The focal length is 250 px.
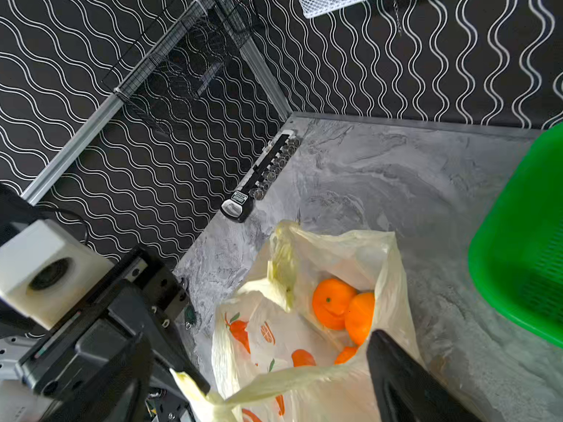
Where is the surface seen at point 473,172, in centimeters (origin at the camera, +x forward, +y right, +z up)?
(45.6, 33.3, 6.3)

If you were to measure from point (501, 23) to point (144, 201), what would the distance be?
819 mm

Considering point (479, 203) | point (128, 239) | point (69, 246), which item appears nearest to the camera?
point (69, 246)

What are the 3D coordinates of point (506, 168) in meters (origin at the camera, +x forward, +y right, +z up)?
(0.434, 0.367, 0.065)

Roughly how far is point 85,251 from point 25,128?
0.578 meters

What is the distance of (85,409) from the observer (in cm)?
5.8

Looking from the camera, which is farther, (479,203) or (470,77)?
(470,77)

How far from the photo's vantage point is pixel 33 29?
17.31 inches

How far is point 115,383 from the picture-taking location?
69 mm

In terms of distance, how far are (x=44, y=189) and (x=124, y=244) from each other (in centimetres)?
23.8

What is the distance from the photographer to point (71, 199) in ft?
1.864

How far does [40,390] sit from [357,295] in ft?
1.167

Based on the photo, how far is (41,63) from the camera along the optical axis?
1.512ft

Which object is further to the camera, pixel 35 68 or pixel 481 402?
pixel 35 68

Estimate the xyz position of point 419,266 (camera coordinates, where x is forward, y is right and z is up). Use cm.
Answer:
(42.1, 22.2, -8.4)

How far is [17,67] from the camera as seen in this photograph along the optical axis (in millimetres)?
440

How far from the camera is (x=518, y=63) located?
0.409 m

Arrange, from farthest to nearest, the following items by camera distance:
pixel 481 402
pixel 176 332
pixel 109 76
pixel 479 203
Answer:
pixel 109 76
pixel 479 203
pixel 481 402
pixel 176 332

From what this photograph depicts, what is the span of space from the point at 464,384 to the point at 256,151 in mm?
768

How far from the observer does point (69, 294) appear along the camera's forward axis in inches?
5.79

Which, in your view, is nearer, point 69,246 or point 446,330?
point 69,246

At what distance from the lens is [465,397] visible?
1.056ft

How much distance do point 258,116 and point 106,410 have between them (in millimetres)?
873
